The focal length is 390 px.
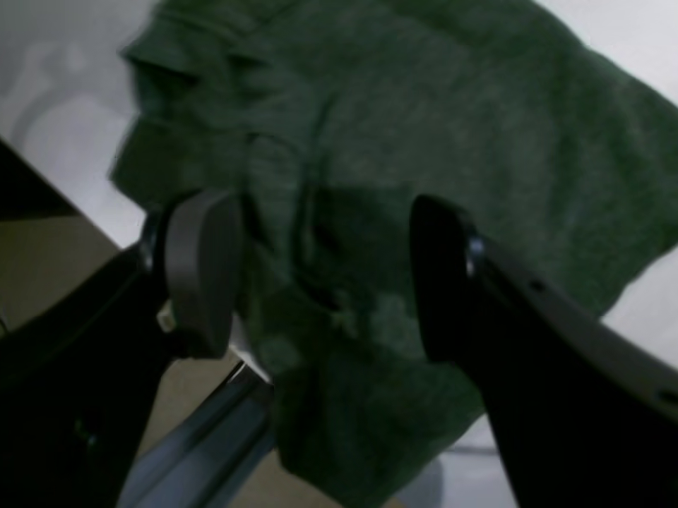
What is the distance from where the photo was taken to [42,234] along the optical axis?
149.7cm

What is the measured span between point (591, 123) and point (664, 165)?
3.0 centimetres

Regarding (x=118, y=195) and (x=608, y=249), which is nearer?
(x=608, y=249)

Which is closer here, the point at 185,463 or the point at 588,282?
the point at 588,282

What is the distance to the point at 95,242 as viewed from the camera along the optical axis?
4.646 feet

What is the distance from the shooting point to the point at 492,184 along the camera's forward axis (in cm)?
15.7

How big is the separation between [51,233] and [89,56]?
1.611m

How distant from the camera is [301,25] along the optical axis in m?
0.181

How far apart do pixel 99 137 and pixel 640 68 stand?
0.266 m

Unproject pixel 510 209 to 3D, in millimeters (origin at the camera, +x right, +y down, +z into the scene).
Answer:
(66, -17, 154)

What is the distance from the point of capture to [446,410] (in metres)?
0.175

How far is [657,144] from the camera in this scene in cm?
14.7

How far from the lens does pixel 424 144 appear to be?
6.55 inches

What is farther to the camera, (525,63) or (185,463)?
(185,463)

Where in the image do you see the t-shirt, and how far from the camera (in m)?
(432,120), 0.171 m

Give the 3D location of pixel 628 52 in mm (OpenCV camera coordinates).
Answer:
(106, -74, 146)

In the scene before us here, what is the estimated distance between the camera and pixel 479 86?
16.6 centimetres

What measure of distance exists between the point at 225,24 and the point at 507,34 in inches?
5.21
